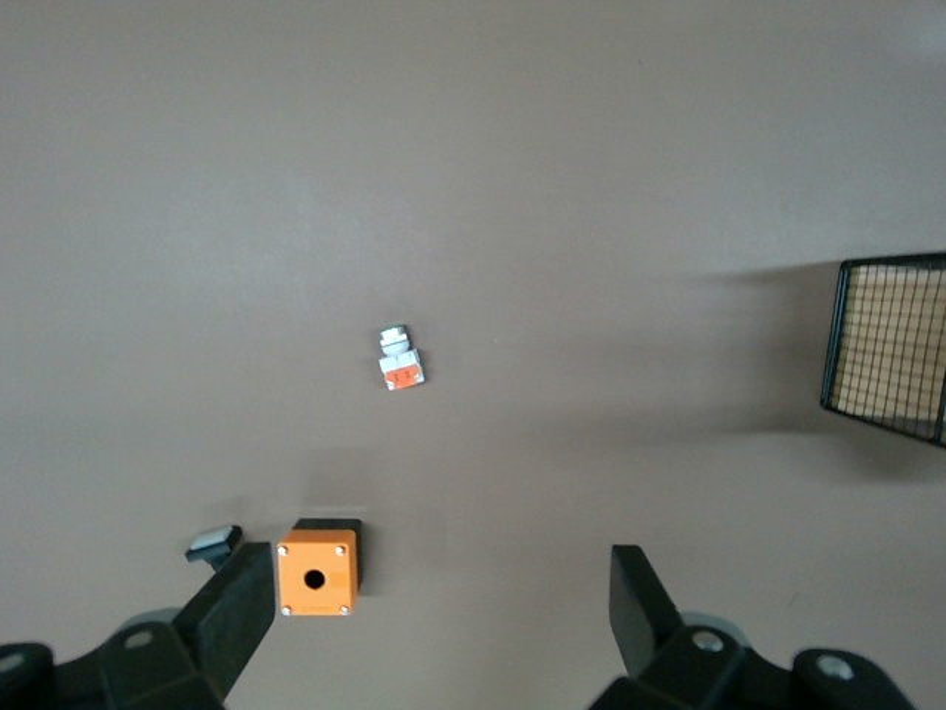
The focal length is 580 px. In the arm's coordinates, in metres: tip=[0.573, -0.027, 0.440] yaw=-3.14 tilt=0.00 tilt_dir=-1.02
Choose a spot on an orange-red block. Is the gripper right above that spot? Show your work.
Orange-red block: pixel (399, 360)
Going straight down, the gripper lands at: (469, 383)
Gap right in the image ~ -0.069 m
Gap up in the image ~ 0.028 m
Image right, in the arm's axes = (cos(yaw), sin(yaw)) = (cos(-3.14), sin(-3.14)) = (-1.000, -0.002)
Image up, in the arm's axes = (-sin(yaw), cos(yaw)) = (0.002, -1.000)
Move = gap right * image right + gap up * image up = -0.069 * (-1.000, -0.002) + 0.028 * (0.002, -1.000) = (0.069, -0.028) m
Goal = tip + move = (0.573, -0.027) + (0.069, -0.028) = (0.642, -0.055) m
Distance to move = sqrt(0.069**2 + (-0.028)**2) = 0.074 m
Lined up (within 0.02 m)? 0.074 >= 0.02, so no
